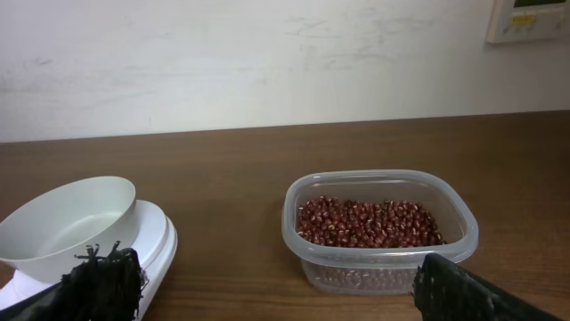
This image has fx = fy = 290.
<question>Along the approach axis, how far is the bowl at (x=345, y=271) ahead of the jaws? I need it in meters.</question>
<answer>Roughly 0.107 m ahead of the tips.</answer>
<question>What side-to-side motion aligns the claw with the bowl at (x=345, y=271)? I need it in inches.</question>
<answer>It comes to 2.0 in right.</answer>
